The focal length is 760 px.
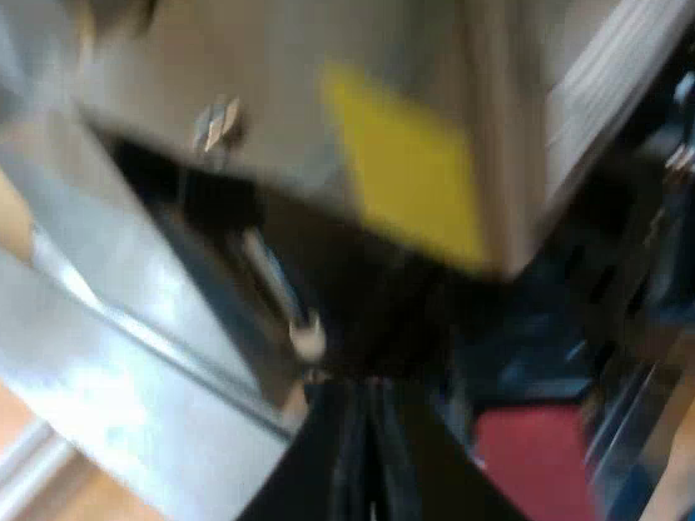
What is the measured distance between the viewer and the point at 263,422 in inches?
12.09

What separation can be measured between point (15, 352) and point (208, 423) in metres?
0.11

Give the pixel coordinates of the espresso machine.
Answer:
(257,82)

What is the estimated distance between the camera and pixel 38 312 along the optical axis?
365mm

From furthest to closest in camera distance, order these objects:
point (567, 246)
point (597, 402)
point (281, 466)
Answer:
point (567, 246) → point (597, 402) → point (281, 466)

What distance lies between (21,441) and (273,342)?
0.455 feet

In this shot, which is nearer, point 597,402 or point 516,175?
point 516,175

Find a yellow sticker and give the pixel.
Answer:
(407, 175)

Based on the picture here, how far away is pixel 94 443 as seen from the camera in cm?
31.6

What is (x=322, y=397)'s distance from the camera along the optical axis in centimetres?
10.7

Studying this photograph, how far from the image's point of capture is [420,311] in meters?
0.32

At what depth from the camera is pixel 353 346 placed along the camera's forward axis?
12.17 inches

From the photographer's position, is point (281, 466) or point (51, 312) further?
point (51, 312)

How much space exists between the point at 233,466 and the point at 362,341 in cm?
7.0

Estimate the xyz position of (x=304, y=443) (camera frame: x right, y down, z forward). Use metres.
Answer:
(-0.005, 0.023, 0.094)

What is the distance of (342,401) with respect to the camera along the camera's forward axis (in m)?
0.10

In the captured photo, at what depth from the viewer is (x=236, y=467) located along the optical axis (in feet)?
0.98

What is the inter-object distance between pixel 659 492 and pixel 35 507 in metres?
0.27

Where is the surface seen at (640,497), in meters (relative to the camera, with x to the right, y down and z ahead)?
(0.110, 0.089, 0.287)
